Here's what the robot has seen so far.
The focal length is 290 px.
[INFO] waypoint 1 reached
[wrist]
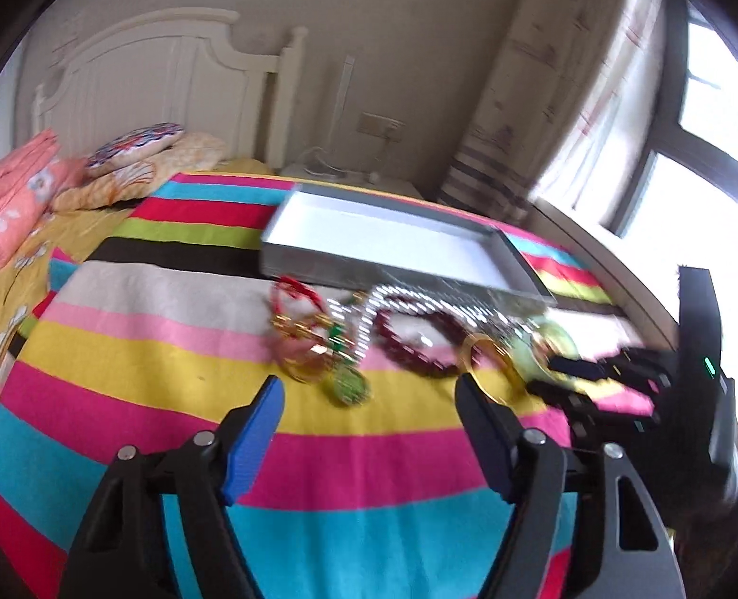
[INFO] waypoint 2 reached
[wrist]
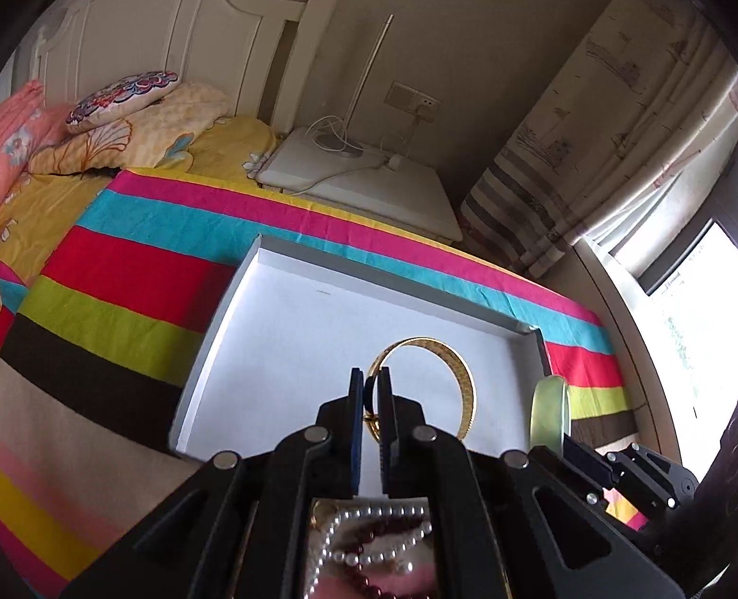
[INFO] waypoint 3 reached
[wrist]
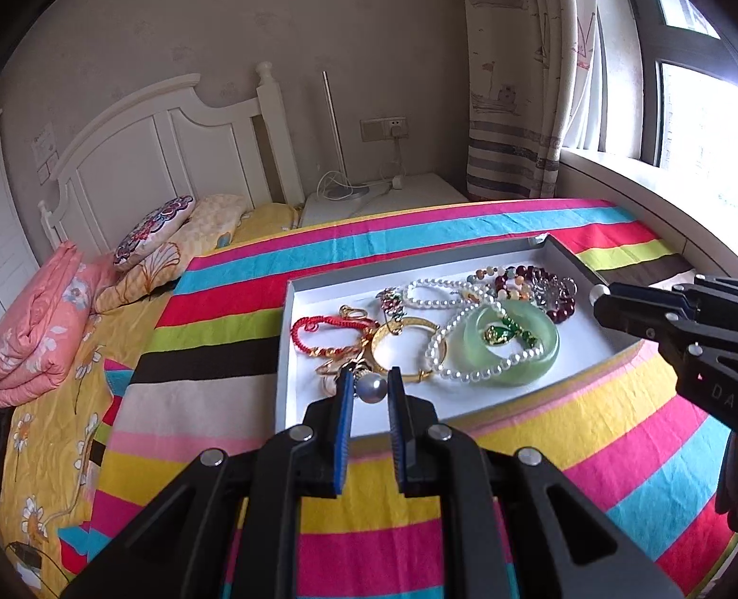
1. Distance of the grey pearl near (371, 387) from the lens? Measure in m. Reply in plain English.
Looking through the camera, the grey pearl near (371, 387) is about 0.118 m away.
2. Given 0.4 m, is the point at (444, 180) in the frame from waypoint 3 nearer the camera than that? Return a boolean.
false
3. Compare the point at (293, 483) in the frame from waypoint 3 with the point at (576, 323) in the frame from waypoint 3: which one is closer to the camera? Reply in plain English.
Out of the point at (293, 483) in the frame from waypoint 3 and the point at (576, 323) in the frame from waypoint 3, closest to the camera is the point at (293, 483) in the frame from waypoint 3.
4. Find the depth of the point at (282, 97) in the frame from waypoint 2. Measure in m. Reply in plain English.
The camera is separated from the point at (282, 97) in the frame from waypoint 2 by 0.727 m.
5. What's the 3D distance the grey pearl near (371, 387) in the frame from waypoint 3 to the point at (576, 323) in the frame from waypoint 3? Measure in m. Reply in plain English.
The distance of the grey pearl near (371, 387) in the frame from waypoint 3 from the point at (576, 323) in the frame from waypoint 3 is about 0.212 m.
